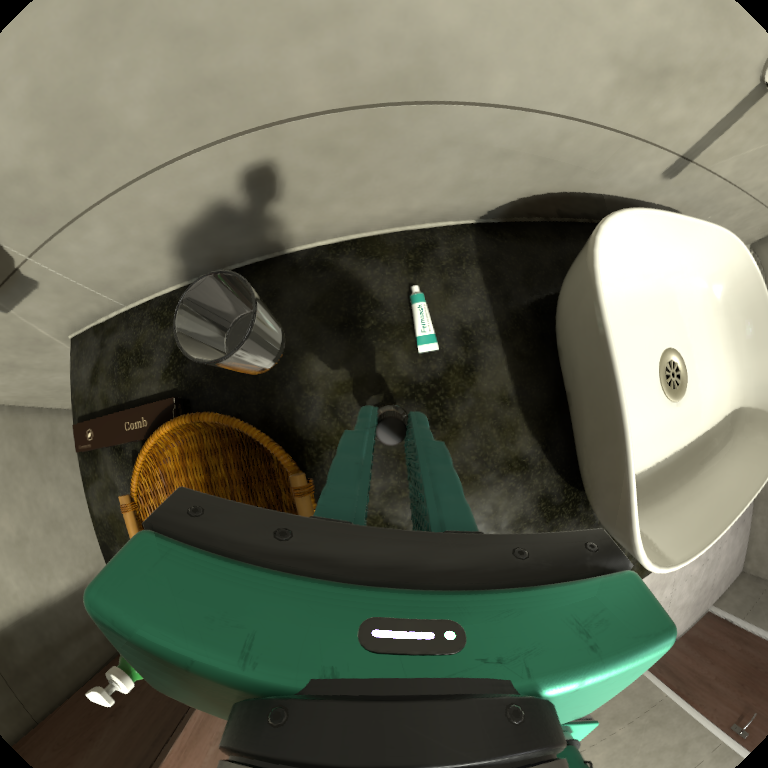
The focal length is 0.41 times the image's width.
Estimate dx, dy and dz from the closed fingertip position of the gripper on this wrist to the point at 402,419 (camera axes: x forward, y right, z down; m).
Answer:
(-0.003, 0.007, -0.005)

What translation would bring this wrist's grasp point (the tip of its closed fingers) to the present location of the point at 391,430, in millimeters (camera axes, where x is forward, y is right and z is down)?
(-6, 0, 2)

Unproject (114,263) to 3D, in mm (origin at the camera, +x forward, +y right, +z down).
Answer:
(210, -263, -117)

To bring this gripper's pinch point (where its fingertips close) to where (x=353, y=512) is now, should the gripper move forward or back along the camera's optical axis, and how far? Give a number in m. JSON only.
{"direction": "back", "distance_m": 0.113}

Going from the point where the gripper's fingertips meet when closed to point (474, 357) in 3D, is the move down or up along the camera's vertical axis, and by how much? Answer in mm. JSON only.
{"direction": "up", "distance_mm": 54}

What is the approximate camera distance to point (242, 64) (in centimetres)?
9.1

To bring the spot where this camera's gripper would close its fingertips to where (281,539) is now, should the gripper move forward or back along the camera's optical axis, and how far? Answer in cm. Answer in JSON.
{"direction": "back", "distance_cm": 14.3}

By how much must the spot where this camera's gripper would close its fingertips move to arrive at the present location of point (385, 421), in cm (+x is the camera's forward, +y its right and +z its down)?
(-0.8, -0.4, -0.4)

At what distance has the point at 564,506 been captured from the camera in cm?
28.7

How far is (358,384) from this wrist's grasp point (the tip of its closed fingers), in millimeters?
96

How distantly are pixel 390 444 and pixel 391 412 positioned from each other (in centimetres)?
2.1

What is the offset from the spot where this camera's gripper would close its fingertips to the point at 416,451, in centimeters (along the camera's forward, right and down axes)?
(-5.8, 1.1, 0.5)

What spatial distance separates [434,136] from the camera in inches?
7.12

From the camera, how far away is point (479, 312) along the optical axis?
11.96 inches

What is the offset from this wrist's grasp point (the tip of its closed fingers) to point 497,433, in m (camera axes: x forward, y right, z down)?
(0.086, 0.107, 0.021)

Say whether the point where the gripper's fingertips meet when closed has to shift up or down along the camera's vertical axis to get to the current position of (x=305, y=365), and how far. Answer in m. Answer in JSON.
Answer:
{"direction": "up", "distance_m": 0.045}

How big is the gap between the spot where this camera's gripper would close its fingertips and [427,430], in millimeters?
39

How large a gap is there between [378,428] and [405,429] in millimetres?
17

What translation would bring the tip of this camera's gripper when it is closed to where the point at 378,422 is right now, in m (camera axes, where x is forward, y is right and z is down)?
(-0.007, -0.008, -0.003)

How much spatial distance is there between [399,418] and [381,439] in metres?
0.018
